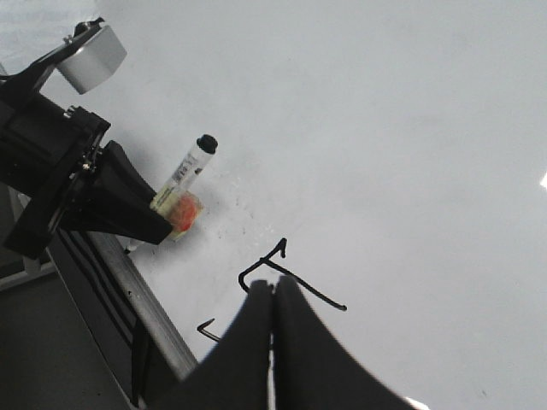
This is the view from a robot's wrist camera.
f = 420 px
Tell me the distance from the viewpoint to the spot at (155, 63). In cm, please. 44.7cm
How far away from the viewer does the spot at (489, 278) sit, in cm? 26.9cm
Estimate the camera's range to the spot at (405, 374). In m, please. 0.271m
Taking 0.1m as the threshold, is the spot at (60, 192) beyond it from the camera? Yes
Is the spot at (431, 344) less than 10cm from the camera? No
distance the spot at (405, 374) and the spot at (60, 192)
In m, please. 0.245m
